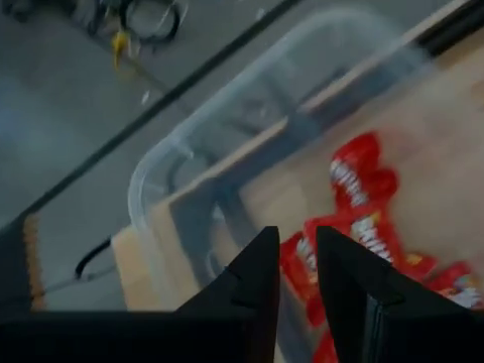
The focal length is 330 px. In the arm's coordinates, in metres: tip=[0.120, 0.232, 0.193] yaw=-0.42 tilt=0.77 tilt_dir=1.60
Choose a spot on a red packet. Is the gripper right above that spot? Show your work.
Red packet: pixel (455, 283)
Spot straight below the gripper: (366, 274)
Error right in the image ≈ 0.066 m
Error up in the image ≈ -0.010 m
Image right, in the arm's axes = (cos(yaw), sin(yaw)) = (cos(-0.42), sin(-0.42)) = (0.913, -0.408)
Image up, in the arm's axes = (-sin(yaw), cos(yaw)) = (0.408, 0.913)
Move = error right × image right + error up × image up = 0.066 × (0.913, -0.408) + (-0.010) × (0.408, 0.913) = (0.056, -0.036) m
New position = tip + move = (0.120, 0.232) + (0.056, -0.036) = (0.176, 0.196) m
Distance to move = √(0.056² + (-0.036)²) = 0.067 m
Lined up (within 0.02 m)? 0.067 ≥ 0.02, so no
